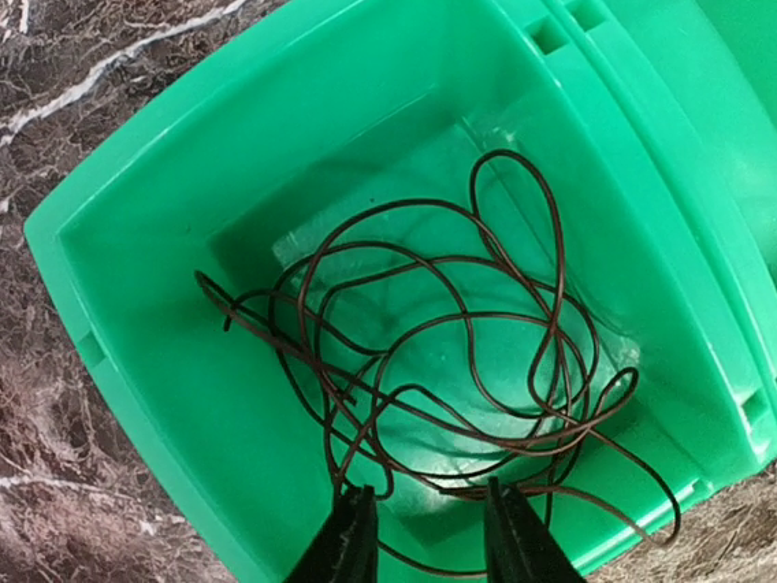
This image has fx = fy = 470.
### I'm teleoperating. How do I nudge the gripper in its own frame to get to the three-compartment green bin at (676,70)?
9.7 cm to the right, 9.0 cm up and 11.0 cm forward.

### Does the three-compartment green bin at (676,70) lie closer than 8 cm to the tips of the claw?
No.

